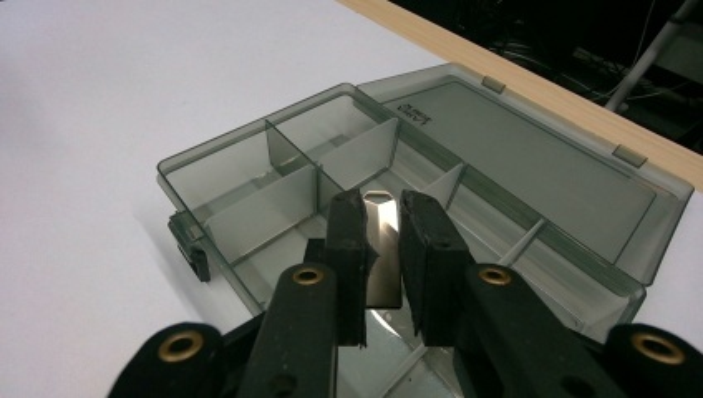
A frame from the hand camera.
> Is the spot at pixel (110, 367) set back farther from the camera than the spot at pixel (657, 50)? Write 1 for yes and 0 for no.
0
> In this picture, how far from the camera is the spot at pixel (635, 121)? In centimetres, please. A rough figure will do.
The depth at the spot at pixel (635, 121) is 136 cm.
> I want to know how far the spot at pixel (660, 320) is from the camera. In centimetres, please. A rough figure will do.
The spot at pixel (660, 320) has a depth from the camera of 19 cm.
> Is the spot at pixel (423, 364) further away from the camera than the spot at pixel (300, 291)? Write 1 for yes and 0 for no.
1
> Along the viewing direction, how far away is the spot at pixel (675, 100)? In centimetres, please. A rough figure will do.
The image puts the spot at pixel (675, 100) at a depth of 139 cm.
